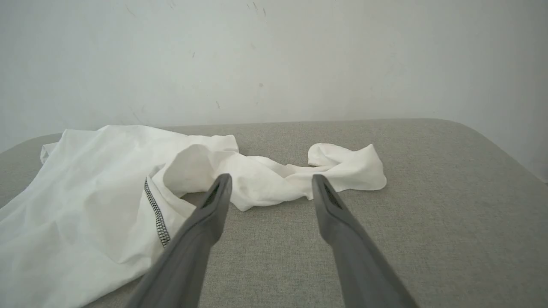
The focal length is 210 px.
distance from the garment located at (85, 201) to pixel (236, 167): 151 millimetres
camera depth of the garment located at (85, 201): 205 millimetres
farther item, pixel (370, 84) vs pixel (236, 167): Pixel (370, 84)
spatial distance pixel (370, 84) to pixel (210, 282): 486 millimetres
